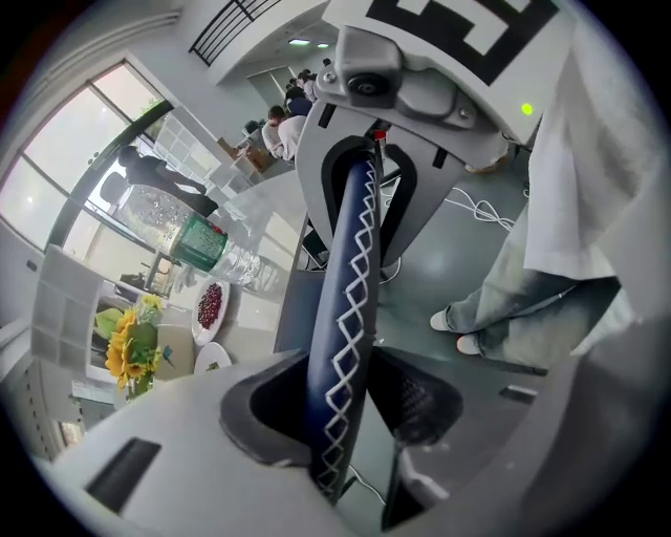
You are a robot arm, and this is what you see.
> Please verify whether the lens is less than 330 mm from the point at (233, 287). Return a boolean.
True
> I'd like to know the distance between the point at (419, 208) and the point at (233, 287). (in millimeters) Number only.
294
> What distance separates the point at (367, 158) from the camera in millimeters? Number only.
103
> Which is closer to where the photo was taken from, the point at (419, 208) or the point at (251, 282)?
point at (419, 208)
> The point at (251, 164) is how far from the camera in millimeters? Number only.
2172
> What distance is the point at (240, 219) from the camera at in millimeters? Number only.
363
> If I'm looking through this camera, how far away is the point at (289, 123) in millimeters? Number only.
1295
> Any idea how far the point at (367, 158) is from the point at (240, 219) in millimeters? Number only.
381
